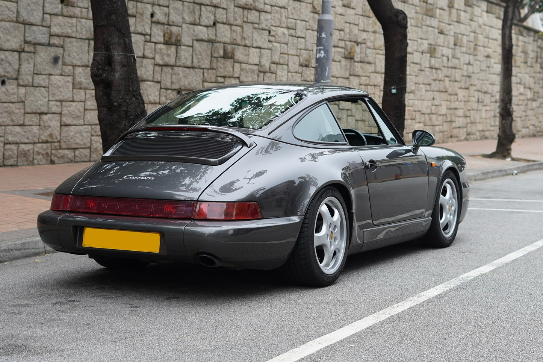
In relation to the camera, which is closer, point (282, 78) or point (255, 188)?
point (255, 188)

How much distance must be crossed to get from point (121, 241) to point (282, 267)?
1099 mm

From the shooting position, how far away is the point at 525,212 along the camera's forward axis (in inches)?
364

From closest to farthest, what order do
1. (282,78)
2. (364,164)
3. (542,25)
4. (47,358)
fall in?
(47,358) → (364,164) → (282,78) → (542,25)

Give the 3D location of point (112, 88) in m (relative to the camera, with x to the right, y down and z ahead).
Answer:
(-1.90, -1.10, 8.24)

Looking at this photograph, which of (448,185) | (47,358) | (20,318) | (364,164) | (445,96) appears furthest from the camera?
(445,96)

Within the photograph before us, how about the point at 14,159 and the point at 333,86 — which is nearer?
the point at 333,86

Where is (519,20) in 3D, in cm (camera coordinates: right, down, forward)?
(1161, -750, 3238)

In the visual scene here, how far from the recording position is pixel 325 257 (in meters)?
4.75

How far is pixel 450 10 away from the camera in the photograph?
23.3 metres

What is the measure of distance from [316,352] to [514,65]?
90.1 feet

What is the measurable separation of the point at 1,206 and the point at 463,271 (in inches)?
189

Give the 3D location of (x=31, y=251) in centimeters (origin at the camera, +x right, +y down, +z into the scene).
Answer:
(-200, 59, 577)

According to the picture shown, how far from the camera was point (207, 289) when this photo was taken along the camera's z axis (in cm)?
466

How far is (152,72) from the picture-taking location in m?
13.2

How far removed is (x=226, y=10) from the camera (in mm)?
14648

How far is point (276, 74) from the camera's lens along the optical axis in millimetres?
16219

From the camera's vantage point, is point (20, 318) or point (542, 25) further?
point (542, 25)

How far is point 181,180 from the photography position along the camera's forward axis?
13.8 ft

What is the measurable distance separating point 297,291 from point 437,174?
7.14ft

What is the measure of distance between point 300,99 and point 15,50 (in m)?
7.38

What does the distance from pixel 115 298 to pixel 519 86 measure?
27.6 meters

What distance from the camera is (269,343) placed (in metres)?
3.54
